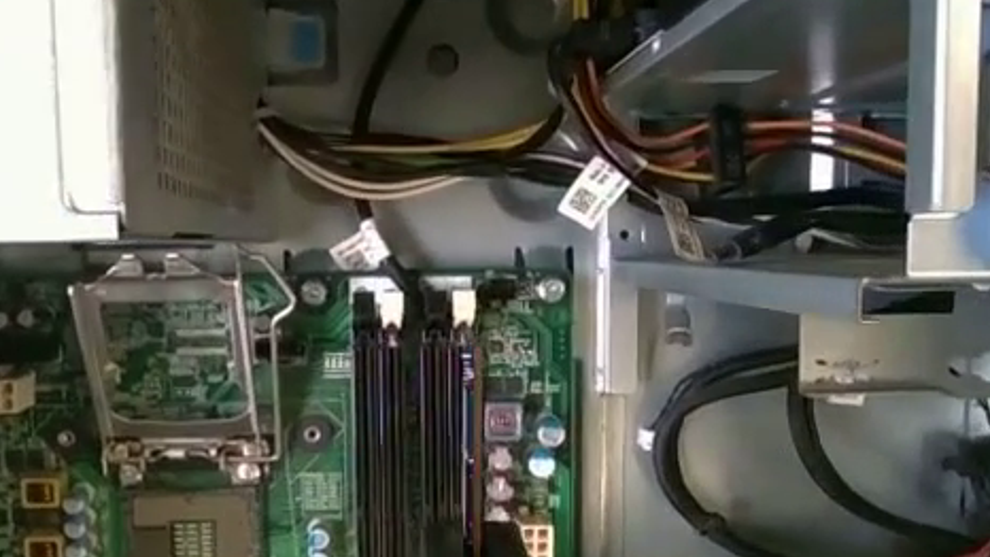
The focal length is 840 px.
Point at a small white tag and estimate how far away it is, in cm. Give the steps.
Pixel: (598, 186)
Endpoints: (572, 217), (614, 169)
Span in pixels = sqrt((614 - 572)^2 + (217 - 169)^2) = 64 px
True span ≈ 1.7 cm
Depth = focal length * true span / span in pixels = 840 * 1.7 / 64 = 22.3 cm
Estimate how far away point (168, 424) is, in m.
0.247
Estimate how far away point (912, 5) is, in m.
0.111
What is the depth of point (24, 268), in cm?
25.8
